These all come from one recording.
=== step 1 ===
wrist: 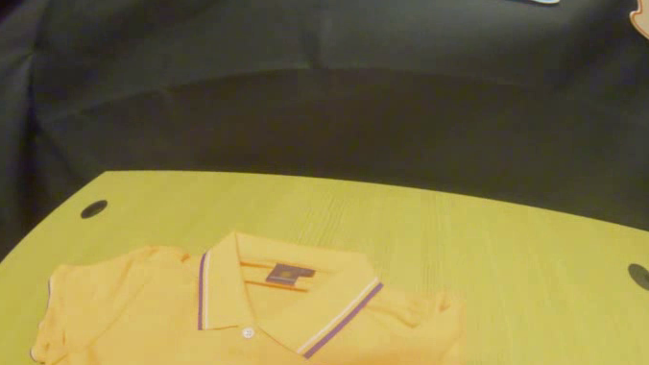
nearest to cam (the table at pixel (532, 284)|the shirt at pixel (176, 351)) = The shirt.
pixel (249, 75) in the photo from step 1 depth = 0.464 m.
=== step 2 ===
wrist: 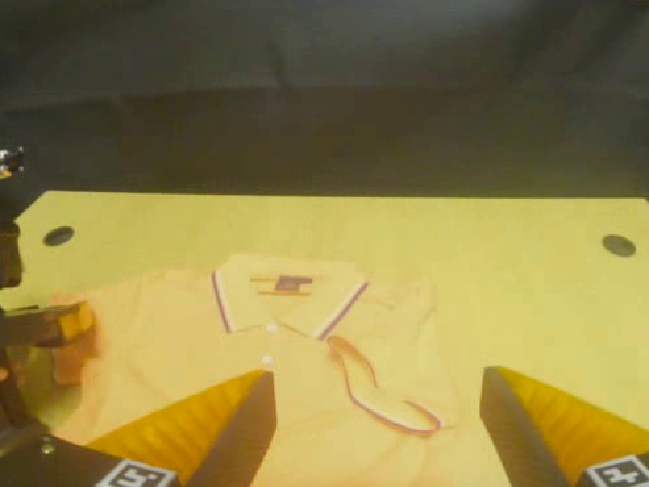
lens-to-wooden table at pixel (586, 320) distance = 0.333 m.
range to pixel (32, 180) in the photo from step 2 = 0.682 m.
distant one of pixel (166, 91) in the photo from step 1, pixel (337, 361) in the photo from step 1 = Pixel (166, 91) in the photo from step 1.
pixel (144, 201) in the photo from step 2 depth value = 0.554 m.
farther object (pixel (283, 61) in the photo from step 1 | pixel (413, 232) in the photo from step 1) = Pixel (283, 61) in the photo from step 1.
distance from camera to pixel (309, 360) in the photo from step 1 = 0.188 m.
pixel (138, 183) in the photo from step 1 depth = 0.494 m.
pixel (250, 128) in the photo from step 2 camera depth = 0.636 m.
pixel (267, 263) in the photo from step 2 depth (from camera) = 0.432 m.
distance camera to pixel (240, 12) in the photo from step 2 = 0.525 m.
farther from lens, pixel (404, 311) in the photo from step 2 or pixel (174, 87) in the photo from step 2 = Pixel (174, 87) in the photo from step 2.
